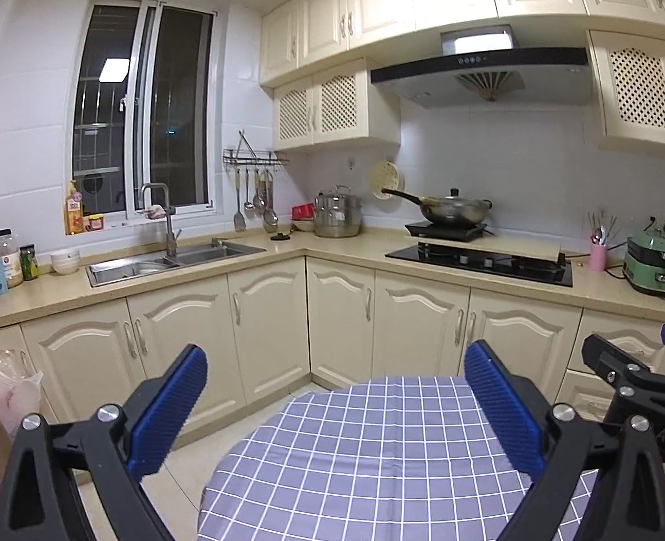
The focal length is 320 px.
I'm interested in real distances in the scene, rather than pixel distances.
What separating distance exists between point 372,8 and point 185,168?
52.61 inches

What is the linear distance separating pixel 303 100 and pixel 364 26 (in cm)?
62.4

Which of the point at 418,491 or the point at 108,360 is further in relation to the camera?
the point at 108,360

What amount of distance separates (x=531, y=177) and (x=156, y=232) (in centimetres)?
189.4

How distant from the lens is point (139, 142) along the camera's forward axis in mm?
1381

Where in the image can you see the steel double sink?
(167, 263)

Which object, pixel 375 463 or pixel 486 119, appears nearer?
pixel 375 463

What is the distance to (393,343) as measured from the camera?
127.8cm

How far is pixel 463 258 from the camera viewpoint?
3.636 ft

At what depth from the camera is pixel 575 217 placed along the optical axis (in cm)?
111.2

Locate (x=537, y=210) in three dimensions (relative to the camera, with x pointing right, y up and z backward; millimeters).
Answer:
(963, 273, -1243)

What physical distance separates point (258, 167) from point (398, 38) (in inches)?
45.63

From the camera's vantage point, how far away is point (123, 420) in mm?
67

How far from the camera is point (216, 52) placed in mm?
1507

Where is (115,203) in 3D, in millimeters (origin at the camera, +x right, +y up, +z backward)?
(-1169, 346, -1382)

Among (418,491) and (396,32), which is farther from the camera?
(396,32)

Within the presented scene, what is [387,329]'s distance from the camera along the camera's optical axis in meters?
1.285

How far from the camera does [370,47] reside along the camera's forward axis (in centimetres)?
121.5

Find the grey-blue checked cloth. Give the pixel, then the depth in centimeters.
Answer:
[373,468], 38.3 centimeters
